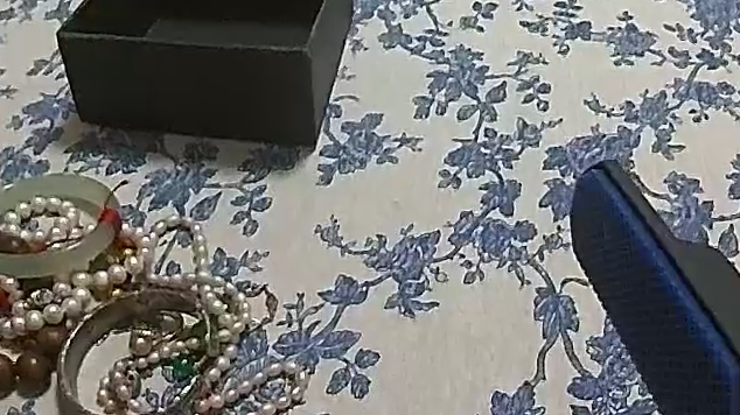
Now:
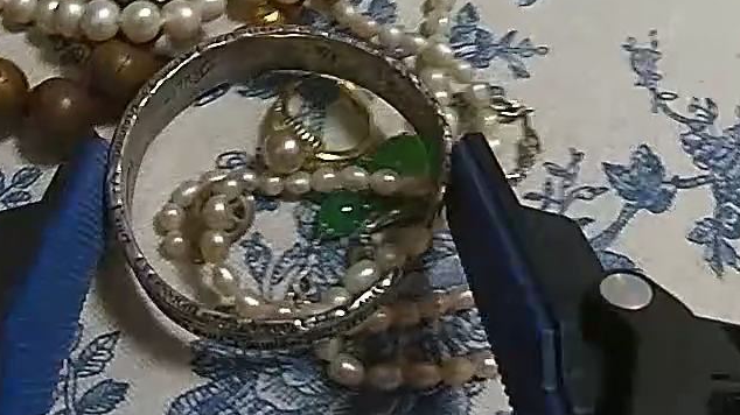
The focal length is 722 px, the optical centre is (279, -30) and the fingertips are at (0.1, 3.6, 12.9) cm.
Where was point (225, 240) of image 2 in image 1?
[130, 395]
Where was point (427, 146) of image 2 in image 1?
[211, 321]
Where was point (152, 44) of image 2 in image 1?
[63, 323]
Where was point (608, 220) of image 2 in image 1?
[329, 318]
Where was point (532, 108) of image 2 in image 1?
[268, 284]
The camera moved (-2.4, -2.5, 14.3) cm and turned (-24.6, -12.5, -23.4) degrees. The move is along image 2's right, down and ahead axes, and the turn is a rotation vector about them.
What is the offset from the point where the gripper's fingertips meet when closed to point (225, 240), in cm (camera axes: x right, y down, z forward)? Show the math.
Same point in image 1: (130, 395)
Lens distortion: too large to triangulate
Estimated depth: about 12.2 cm
Right of the camera: about -1.0 cm
Down from the camera: about 4.8 cm
Offset = (right, down, depth) - fingertips = (-1.0, 4.8, 12.2) - (0.1, 3.6, 12.9) = (-1.1, 1.2, -0.7) cm
Between the fingers? yes
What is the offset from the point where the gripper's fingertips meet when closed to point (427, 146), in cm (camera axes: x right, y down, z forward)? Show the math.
Same point in image 1: (211, 321)
Lens distortion: too large to triangulate
Estimated depth: about 13.4 cm
Right of the camera = (x - centre x) * depth / focal length = (427 - 279) * 13.4 / 722 = 2.7 cm
Down from the camera = (y - centre y) * depth / focal length = (146 - (-30)) * 13.4 / 722 = 3.3 cm
Offset = (right, down, depth) - fingertips = (2.7, 3.3, 13.4) - (0.1, 3.6, 12.9) = (2.6, -0.3, 0.5) cm
Between the fingers? maybe
